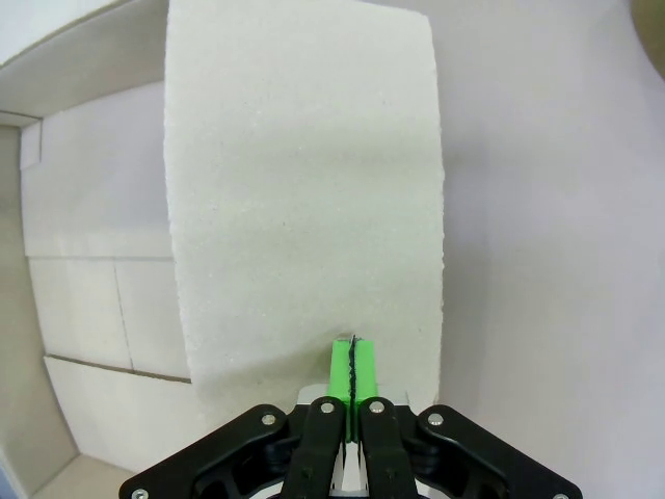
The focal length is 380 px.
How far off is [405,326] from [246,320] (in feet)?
0.205

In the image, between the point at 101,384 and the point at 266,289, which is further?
the point at 101,384

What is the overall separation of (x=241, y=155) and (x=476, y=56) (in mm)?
160

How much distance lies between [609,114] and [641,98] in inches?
1.42

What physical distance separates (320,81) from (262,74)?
21 millimetres

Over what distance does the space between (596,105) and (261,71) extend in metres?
0.206

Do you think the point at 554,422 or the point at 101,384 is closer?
the point at 554,422

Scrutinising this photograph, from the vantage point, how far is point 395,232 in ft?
0.462

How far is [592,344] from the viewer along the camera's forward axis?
8.29 inches

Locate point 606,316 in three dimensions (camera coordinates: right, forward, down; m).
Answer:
(0.184, 0.206, 0.038)

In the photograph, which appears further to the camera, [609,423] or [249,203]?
[609,423]

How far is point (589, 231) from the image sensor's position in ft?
0.655

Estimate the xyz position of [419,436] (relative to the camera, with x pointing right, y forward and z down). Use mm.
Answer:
(23, 94, 48)

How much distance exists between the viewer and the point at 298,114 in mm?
128

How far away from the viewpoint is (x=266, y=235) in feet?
0.437

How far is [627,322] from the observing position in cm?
20.4

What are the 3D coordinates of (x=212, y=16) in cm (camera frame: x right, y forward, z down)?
(-4.5, 11.4, -9.0)

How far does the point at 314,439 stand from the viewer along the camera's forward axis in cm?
8.8

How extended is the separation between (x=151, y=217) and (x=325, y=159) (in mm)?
166

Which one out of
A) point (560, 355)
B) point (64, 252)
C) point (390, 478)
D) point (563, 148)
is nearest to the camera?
point (390, 478)

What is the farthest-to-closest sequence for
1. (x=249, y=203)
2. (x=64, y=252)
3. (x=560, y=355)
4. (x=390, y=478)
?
(x=64, y=252) → (x=560, y=355) → (x=249, y=203) → (x=390, y=478)

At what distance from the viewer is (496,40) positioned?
188 mm

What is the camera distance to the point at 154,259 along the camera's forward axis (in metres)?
0.247
